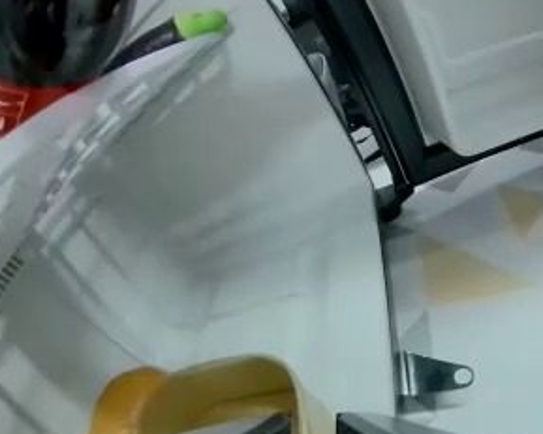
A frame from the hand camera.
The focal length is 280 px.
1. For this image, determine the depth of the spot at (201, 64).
Measured from the camera, the spot at (201, 64) is 21.7 centimeters away.
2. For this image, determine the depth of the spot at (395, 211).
Measured from the camera, the spot at (395, 211) is 28.5 centimeters away.
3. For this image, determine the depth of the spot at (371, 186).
Measured from the camera, the spot at (371, 186) is 26.4 centimeters away.
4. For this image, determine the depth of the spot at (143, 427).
Measured from the camera, the spot at (143, 427) is 14.2 centimeters away.
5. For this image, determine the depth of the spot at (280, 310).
Measured from the camera, the spot at (280, 310) is 21.5 centimeters away.
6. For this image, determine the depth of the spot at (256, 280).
Measured from the camera, the spot at (256, 280) is 25.9 centimeters away.
